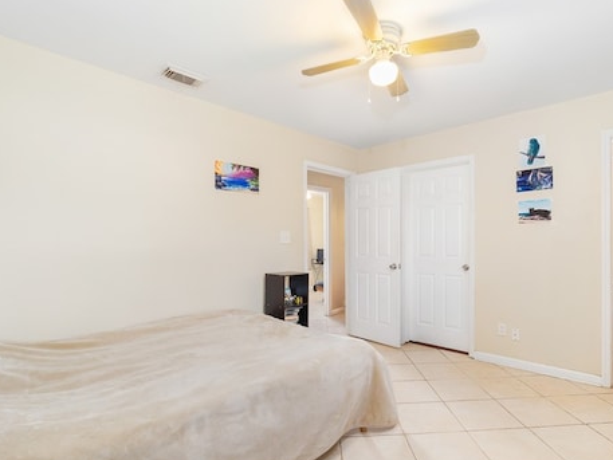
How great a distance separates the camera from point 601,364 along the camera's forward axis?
2329 millimetres

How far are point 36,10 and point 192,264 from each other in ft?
5.87

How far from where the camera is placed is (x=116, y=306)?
2.55m

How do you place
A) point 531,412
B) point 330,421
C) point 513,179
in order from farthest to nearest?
1. point 513,179
2. point 531,412
3. point 330,421

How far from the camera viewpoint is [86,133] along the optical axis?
2520mm

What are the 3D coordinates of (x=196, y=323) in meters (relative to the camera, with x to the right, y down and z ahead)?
(-0.81, 0.72, 2.55)

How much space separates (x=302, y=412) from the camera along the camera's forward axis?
1.58 meters

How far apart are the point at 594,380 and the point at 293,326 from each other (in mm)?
2602

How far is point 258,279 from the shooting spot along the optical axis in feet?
10.9

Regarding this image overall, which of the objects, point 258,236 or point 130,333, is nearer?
point 130,333

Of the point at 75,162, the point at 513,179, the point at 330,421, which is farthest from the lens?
the point at 513,179

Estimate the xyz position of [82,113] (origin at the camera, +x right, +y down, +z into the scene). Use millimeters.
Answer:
(-1508, -792, 2519)

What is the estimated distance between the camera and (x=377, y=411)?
195cm

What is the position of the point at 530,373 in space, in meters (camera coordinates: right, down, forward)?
(2.12, 1.35, 2.69)

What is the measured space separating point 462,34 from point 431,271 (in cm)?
271

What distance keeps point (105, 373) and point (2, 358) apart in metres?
0.58

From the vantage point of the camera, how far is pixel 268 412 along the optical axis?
147 cm

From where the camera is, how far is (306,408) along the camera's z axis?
1594 mm

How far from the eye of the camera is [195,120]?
9.83 ft

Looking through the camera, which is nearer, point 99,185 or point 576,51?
point 576,51

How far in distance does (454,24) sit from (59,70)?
8.34 ft

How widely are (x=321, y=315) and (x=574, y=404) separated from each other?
3.77 m

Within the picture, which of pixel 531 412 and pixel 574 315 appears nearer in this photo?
pixel 531 412
